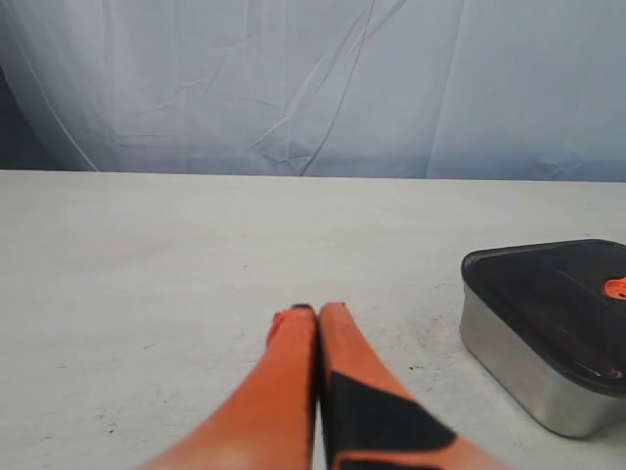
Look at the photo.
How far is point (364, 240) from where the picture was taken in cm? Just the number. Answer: 56.9
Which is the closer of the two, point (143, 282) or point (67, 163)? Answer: point (143, 282)
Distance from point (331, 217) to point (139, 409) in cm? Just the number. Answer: 33.7
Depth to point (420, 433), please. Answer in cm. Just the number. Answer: 6.6
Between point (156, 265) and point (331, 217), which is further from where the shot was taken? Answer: point (331, 217)
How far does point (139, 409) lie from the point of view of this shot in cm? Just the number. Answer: 33.3
